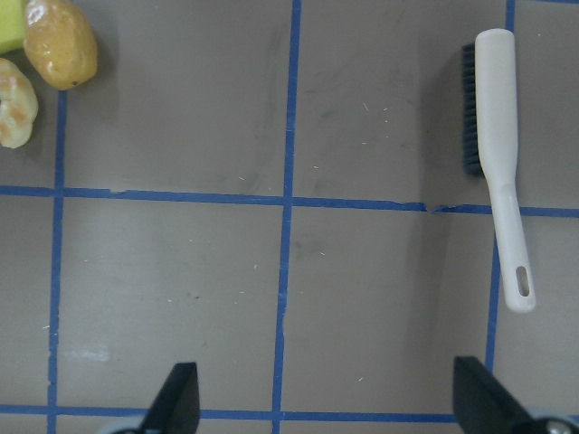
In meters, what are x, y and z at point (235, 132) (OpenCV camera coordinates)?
(-0.059, -0.093, 0.451)

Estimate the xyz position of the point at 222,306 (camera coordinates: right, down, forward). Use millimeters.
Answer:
(-75, 97, 460)

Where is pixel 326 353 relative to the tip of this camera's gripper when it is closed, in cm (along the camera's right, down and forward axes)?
(2.7, 9.3, 30.7)

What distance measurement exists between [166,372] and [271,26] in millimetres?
392

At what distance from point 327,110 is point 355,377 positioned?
0.297m

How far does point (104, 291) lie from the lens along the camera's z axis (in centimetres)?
45.5

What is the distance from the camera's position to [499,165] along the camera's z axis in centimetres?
41.1

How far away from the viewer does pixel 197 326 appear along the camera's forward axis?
0.461 metres

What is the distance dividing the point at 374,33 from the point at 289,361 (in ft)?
1.212

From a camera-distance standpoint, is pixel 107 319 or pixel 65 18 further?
pixel 107 319

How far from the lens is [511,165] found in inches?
16.23

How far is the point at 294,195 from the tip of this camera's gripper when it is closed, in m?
0.308

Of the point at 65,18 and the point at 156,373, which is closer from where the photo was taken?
the point at 65,18

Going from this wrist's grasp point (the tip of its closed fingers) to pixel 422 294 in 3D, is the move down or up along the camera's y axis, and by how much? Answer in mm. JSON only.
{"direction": "down", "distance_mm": 27}

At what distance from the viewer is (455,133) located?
1.509 ft

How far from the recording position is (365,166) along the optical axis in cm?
45.8

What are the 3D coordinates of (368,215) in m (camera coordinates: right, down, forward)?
(0.086, -0.003, 0.461)

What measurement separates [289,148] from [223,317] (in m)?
0.198

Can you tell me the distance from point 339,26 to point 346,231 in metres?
0.220

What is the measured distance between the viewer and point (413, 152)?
459 mm

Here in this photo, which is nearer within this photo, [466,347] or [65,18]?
[65,18]

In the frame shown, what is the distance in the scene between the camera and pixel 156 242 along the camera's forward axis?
454 mm

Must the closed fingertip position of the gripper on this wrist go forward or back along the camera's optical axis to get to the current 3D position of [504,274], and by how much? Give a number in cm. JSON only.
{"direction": "forward", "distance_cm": 23.1}

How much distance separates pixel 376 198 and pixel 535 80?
0.714 feet

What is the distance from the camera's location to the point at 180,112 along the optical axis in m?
0.448
